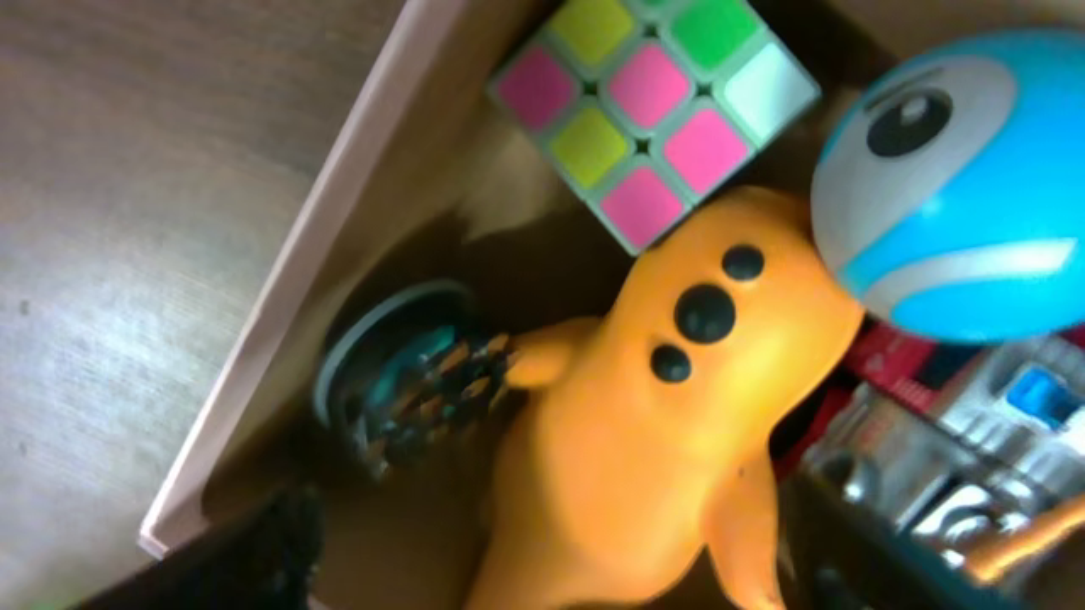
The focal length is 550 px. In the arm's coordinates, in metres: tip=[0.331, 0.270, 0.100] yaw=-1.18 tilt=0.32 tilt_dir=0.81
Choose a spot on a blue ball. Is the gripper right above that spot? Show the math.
Blue ball: at (951, 171)
Where the gripper would land: (566, 399)
Error right in the picture: about 0.070 m
Error up in the picture: about 0.057 m
Picture right, in the arm's axes = (cos(yaw), sin(yaw)) = (cos(-1.18), sin(-1.18)) = (0.381, -0.925)
Picture up, in the arm's axes = (-sin(yaw), cos(yaw)) = (0.925, 0.381)
Move = error right * picture right + error up * picture up = 0.070 * (0.381, -0.925) + 0.057 * (0.925, 0.381) = (0.079, -0.043) m
Target = tip + move = (0.331, 0.270) + (0.079, -0.043) = (0.410, 0.227) m
Length of the move = sqrt(0.079^2 + (-0.043)^2) = 0.090 m
Lined up (within 0.02 m)? 0.090 >= 0.02, so no
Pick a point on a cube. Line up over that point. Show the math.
Cube: at (653, 87)
Where the gripper would land: (566, 399)
Error right in the picture: about 0.021 m
Error up in the picture: about 0.080 m
Picture right, in the arm's axes = (cos(yaw), sin(yaw)) = (cos(-1.18), sin(-1.18)) = (0.381, -0.925)
Picture up, in the arm's axes = (-sin(yaw), cos(yaw)) = (0.925, 0.381)
Move = error right * picture right + error up * picture up = 0.021 * (0.381, -0.925) + 0.080 * (0.925, 0.381) = (0.082, 0.011) m
Target = tip + move = (0.331, 0.270) + (0.082, 0.011) = (0.413, 0.281) m
Length of the move = sqrt(0.082^2 + 0.011^2) = 0.083 m
Already lined up (within 0.02 m)? 0.083 >= 0.02, so no
